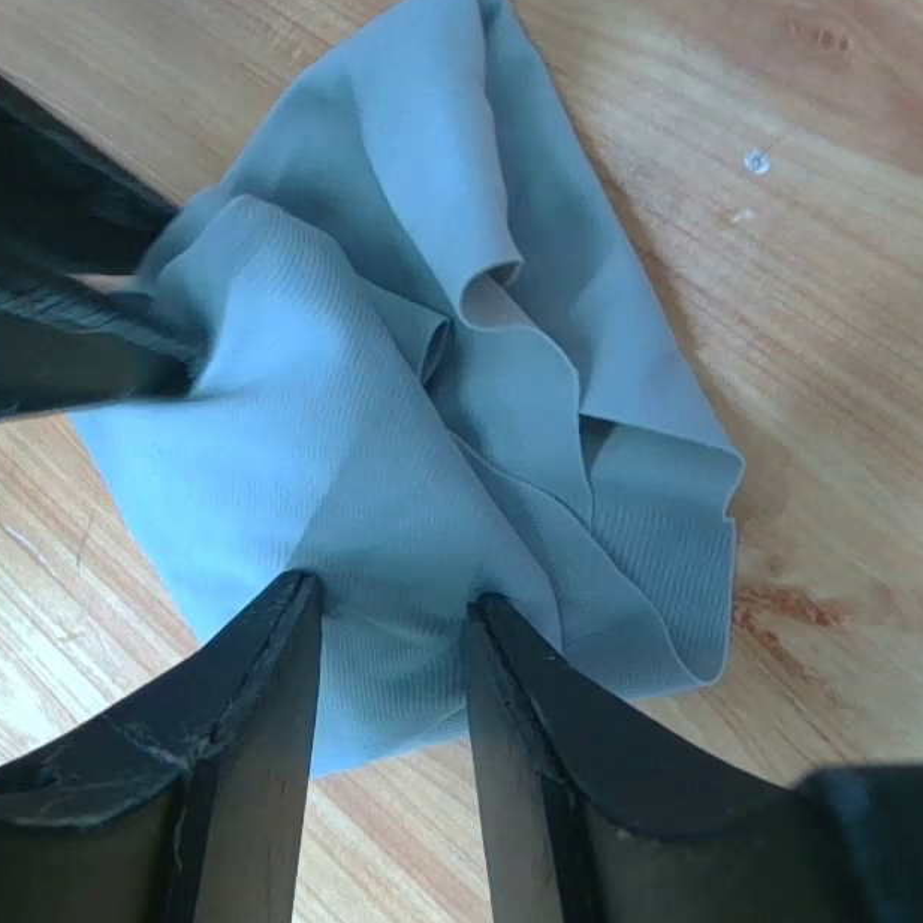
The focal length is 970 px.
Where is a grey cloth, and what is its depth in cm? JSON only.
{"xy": [442, 440], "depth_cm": 13.4}
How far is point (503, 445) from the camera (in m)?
0.141
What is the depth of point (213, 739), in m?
0.087
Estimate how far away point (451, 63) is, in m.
0.128
